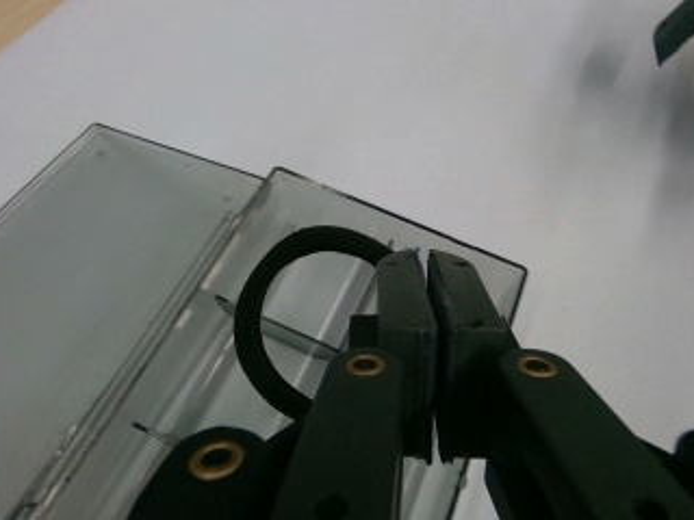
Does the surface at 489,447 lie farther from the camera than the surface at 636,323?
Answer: No
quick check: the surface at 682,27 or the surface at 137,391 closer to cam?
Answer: surface at 137,391
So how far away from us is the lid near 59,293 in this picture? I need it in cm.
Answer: 23.5
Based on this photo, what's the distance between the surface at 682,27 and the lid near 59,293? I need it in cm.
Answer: 36.4
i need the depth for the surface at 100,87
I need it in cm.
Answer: 29.7
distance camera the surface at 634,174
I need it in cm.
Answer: 28.0
